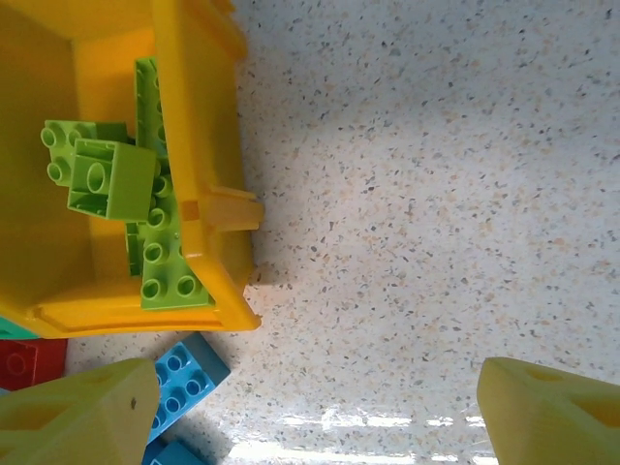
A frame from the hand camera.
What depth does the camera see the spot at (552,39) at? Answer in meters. 0.175 m, roughly.
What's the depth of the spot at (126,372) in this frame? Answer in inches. It's about 3.2 in away.
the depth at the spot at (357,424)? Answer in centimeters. It's roughly 20.3 cm from the lens.
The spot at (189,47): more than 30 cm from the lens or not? No
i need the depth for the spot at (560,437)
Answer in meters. That's 0.064 m.
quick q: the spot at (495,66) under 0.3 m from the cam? Yes
